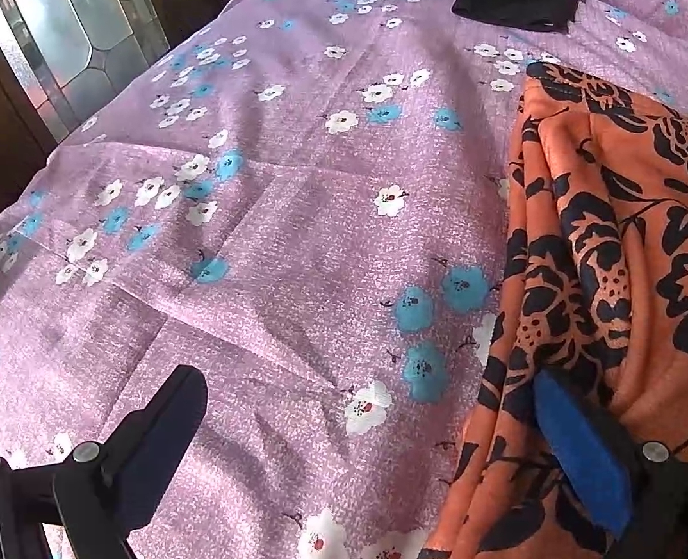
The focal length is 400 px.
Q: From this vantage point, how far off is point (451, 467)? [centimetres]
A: 12.1
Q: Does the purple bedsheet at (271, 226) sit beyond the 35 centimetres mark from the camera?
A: Nope
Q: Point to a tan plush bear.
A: Not found
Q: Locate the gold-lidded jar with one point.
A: Not found
